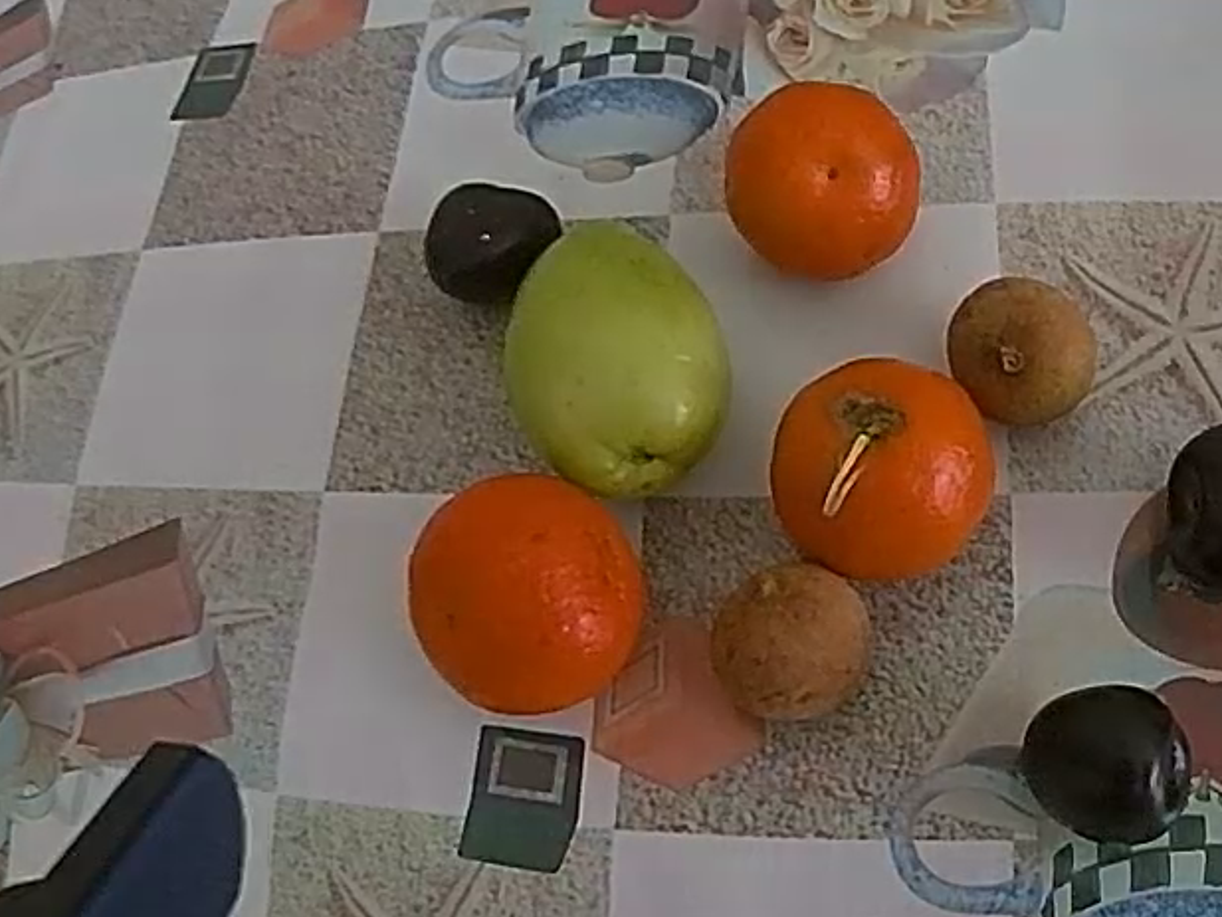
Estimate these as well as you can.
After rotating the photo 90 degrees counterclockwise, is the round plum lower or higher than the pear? Higher
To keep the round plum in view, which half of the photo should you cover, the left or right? Left
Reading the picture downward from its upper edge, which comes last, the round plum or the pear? The round plum
